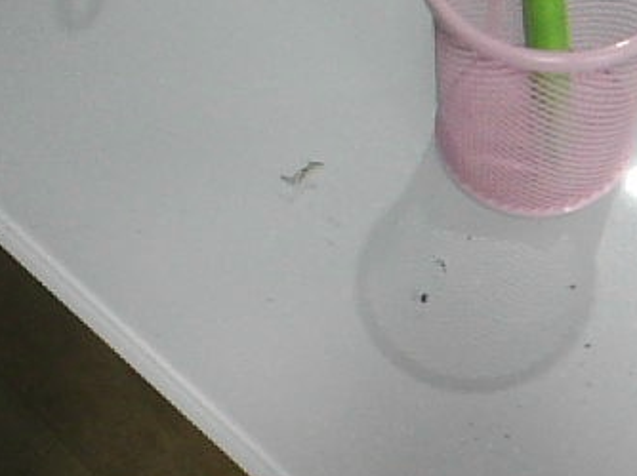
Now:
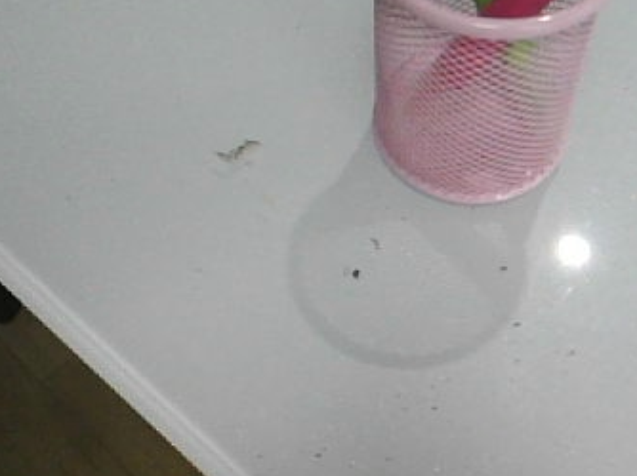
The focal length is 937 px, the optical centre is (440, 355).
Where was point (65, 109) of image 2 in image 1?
[131, 138]
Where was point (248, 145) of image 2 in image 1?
[312, 167]
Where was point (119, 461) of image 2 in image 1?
hidden
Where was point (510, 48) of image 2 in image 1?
[573, 78]
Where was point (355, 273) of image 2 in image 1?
[423, 297]
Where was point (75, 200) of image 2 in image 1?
[145, 233]
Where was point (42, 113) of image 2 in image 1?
[109, 143]
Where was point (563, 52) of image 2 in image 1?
[630, 72]
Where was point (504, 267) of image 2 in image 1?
[573, 284]
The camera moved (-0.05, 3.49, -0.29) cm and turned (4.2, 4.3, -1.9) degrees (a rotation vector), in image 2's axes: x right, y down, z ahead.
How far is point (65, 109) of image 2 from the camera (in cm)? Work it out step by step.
In image 1: (131, 138)
Lens distortion: small
With the camera's turn undone = (131, 138) rotated by (-4.2, -4.3, 1.9) degrees = (63, 193)
Disparity in y = 193 - 109 = 84 px
Pixels from centre = 193 - 355 = -162 px
Depth = (focal length * move down - pixels from centre * move ahead) / disparity = (937 * 3.49 - (-162) * (-0.29)) / 84 = (3270.13 - 46.98) / 84 = 3223.15 / 84 = 38.4 cm
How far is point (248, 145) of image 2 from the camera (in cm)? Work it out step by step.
In image 1: (312, 167)
Lens distortion: small
With the camera's turn undone = (312, 167) rotated by (-4.2, -4.3, 1.9) degrees = (247, 230)
Disparity in y = 230 - 145 = 85 px
Pixels from centre = 230 - 355 = -125 px
Depth = (focal length * move down - pixels from centre * move ahead) / disparity = (937 * 3.49 - (-125) * (-0.29)) / 85 = (3270.13 - 36.25) / 85 = 3233.88 / 85 = 38.0 cm
